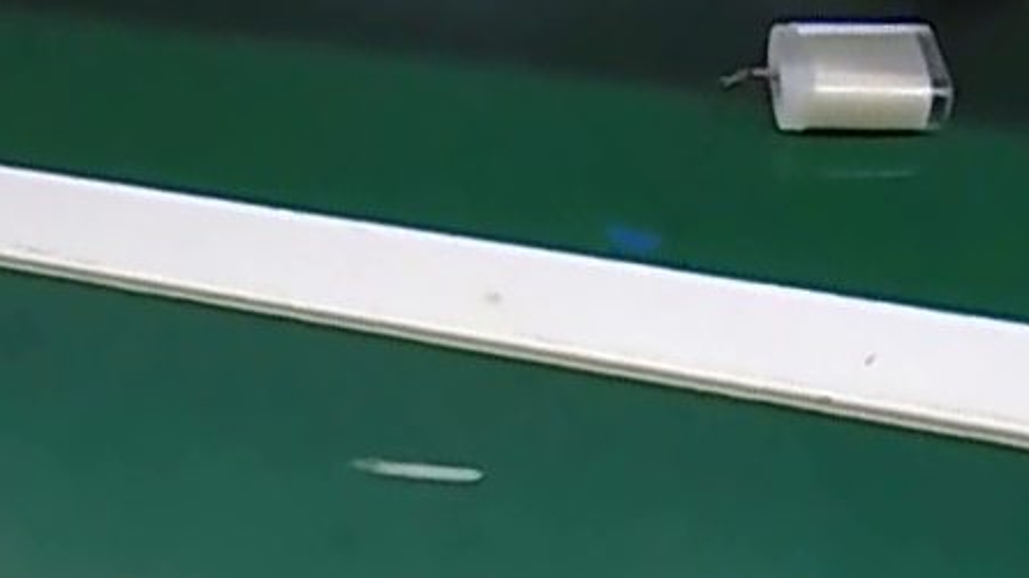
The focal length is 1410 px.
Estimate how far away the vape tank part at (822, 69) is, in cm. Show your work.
Edges: (720, 80), (951, 78)
Actual span: about 7.5 cm
Span in the image = sqrt((951 - 720)^2 + (80 - 78)^2) = 231 px
Distance = focal length * actual span / span in the image = 1410 * 7.5 / 231 = 45.8 cm
